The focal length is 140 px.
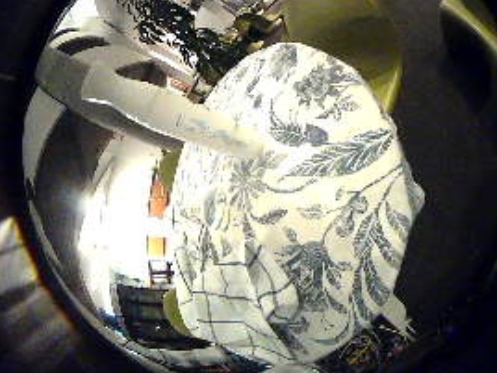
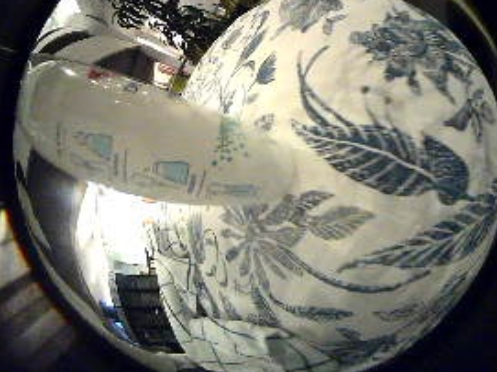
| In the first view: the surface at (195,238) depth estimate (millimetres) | 302 |
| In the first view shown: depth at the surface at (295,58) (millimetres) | 163 |
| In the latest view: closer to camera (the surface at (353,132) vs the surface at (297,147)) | surface at (353,132) |
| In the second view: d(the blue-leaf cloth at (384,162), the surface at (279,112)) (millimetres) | 78 |
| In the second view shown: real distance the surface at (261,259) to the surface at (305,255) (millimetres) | 40 |
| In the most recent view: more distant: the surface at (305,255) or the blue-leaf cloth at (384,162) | surface at (305,255) |
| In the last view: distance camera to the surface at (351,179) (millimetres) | 59 |
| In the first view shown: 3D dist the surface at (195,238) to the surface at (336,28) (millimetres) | 780 |
